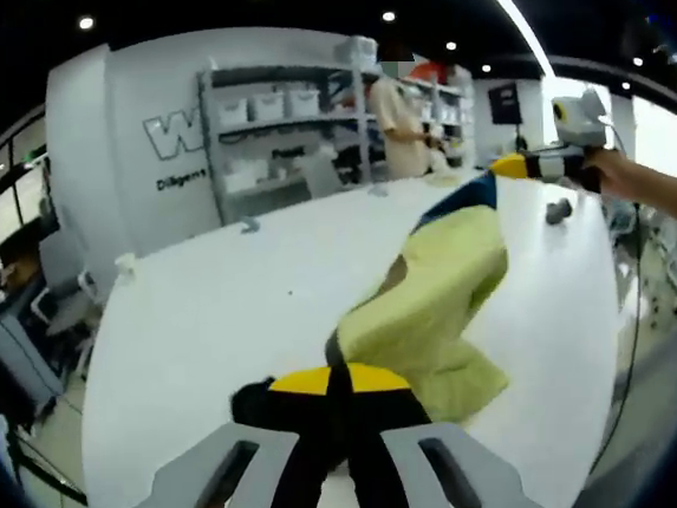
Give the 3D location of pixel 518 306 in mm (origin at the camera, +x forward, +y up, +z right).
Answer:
(240, -62, 215)

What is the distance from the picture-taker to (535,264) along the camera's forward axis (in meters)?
0.378

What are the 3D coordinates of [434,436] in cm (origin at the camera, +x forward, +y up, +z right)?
(5.1, -4.9, 2.6)

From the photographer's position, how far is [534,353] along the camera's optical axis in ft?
0.575

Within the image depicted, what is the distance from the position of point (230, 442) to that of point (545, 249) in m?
0.724

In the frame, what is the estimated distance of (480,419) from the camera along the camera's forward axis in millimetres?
117

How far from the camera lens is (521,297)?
0.260 meters

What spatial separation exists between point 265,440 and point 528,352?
0.243 m

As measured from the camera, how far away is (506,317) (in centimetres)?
21.7

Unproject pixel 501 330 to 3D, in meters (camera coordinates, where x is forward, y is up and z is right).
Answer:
(0.197, -0.073, 0.158)

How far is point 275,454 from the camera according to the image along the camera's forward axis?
0.146ft

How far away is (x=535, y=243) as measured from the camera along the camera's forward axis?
1.643 feet

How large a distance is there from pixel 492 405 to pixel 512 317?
0.130m

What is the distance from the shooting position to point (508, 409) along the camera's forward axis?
0.124m

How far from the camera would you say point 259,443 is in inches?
1.86
